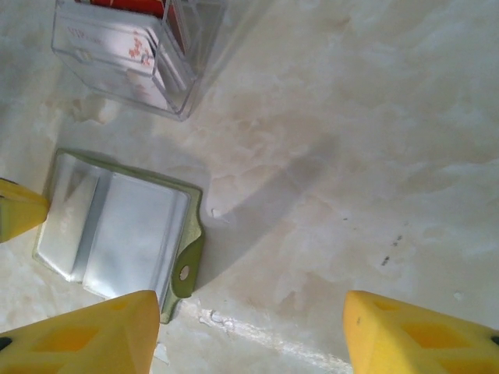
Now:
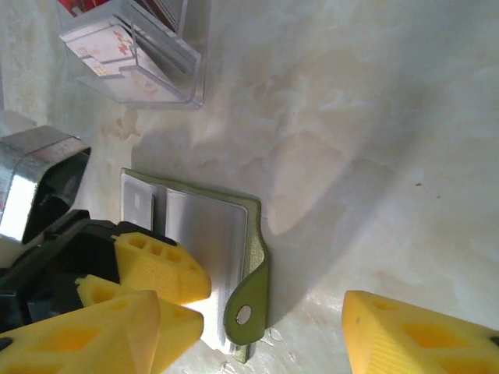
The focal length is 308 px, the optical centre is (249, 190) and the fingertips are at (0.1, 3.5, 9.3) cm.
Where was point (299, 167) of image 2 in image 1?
[265, 190]
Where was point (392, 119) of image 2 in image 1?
[337, 175]
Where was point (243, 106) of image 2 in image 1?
[226, 132]
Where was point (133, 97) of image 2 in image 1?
[116, 89]
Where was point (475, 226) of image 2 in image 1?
[372, 249]
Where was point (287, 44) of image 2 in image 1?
[275, 100]
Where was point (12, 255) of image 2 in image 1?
out of view
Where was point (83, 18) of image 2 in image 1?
[102, 12]
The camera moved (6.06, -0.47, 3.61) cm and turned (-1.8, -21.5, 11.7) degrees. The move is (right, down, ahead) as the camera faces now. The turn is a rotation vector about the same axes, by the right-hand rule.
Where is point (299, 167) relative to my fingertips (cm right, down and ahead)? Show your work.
In image 1: (265, 190)
Lens distortion: small
With the camera's turn undone = (265, 190) rotated by (1.8, 21.5, -11.7) degrees = (387, 164)
Shift in x = 387 - 299 = 88 px
Pixels from centre = 387 - 249 = 138 px
Depth = (focal length * move right - pixels from centre * move ahead) / shift = (308 * 6.06 - 138 * 3.61) / 88 = (1866.48 - 498.18) / 88 = 1368.3 / 88 = 15.5 cm
Right of the camera = (x - centre x) * depth / focal length = (299 - 249) * 15.5 / 308 = 2.5 cm
Down from the camera = (y - centre y) * depth / focal length = (167 - 190) * 15.5 / 308 = -1.2 cm
Offset = (right, down, depth) - fingertips = (2.5, -1.2, 15.5) - (0.1, 3.5, 9.3) = (2.4, -4.7, 6.2) cm
If I closed now, would that point be between the fingertips? no
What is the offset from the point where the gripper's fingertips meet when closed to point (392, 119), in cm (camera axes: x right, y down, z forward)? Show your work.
In image 1: (337, 175)
Lens distortion: small
With the camera's turn undone = (337, 175) rotated by (1.8, 21.5, -11.7) degrees = (477, 126)
Shift in x = 477 - 392 = 85 px
Pixels from centre = 477 - 249 = 228 px
Depth = (focal length * move right - pixels from centre * move ahead) / shift = (308 * 6.06 - 228 * 3.61) / 85 = (1866.48 - 823.08) / 85 = 1043.4 / 85 = 12.3 cm
Right of the camera = (x - centre x) * depth / focal length = (392 - 249) * 12.3 / 308 = 5.7 cm
Down from the camera = (y - centre y) * depth / focal length = (119 - 190) * 12.3 / 308 = -2.8 cm
Offset = (right, down, depth) - fingertips = (5.7, -2.8, 12.3) - (0.1, 3.5, 9.3) = (5.6, -6.3, 3.0) cm
If I closed now, would that point be between the fingertips? no
